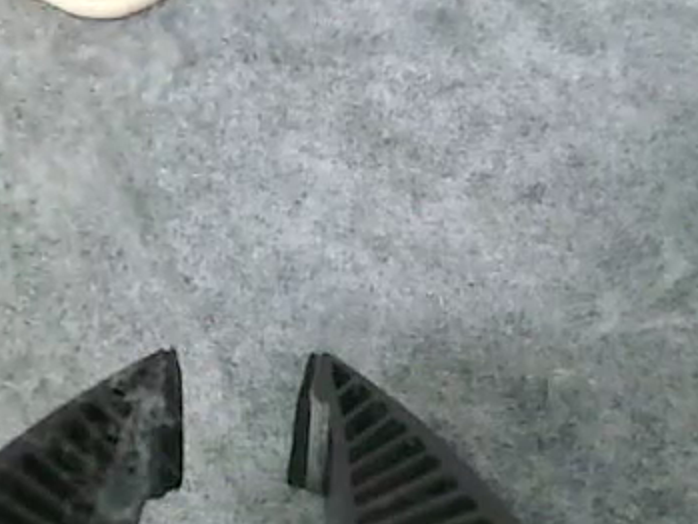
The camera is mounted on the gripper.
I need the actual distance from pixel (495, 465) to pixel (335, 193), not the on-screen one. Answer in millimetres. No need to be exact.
59mm

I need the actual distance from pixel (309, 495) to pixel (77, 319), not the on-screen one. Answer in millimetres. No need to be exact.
54mm

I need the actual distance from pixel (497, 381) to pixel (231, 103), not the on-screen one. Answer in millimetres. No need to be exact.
77mm

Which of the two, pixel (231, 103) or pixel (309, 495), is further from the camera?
pixel (231, 103)

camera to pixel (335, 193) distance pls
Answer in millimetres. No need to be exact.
181mm

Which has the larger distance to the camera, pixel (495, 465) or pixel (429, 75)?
pixel (429, 75)

